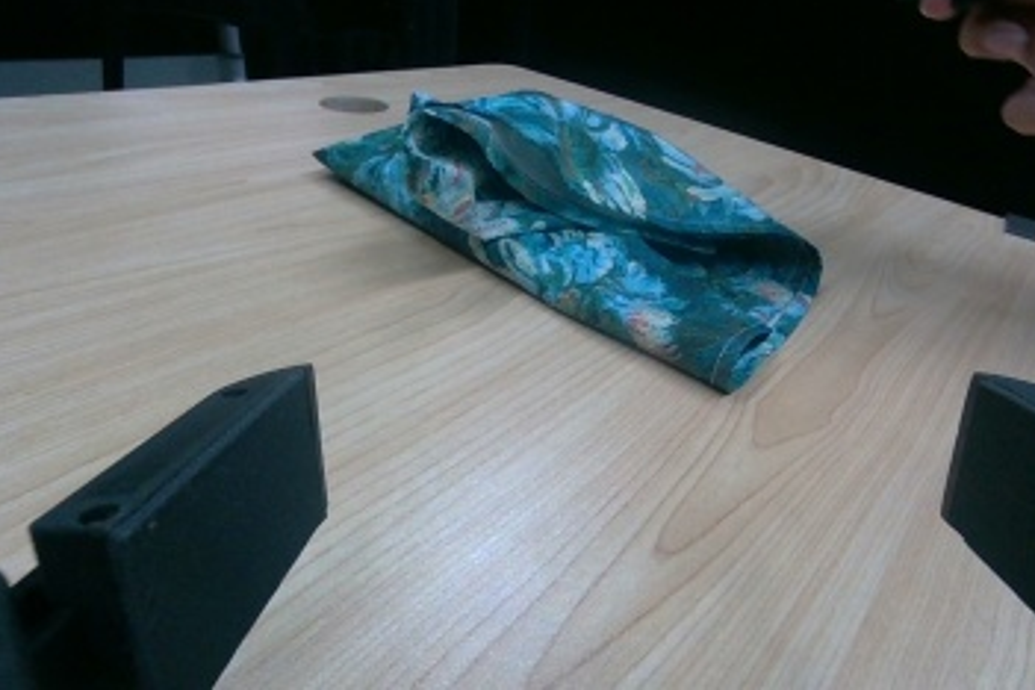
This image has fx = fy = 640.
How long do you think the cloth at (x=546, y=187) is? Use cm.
About 18.2 cm
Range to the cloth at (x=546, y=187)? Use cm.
About 27.3 cm
